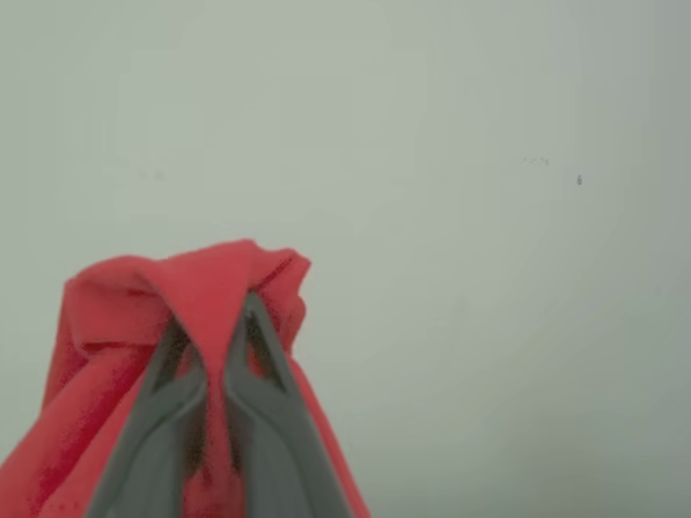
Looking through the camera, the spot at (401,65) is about 46.9 centimeters away.
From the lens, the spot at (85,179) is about 47.4 centimeters away.
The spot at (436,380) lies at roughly 53.3 centimeters from the camera.
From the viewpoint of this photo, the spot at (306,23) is 45.5 centimeters away.
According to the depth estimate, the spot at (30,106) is 45.2 centimeters from the camera.
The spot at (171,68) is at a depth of 45.5 centimeters.
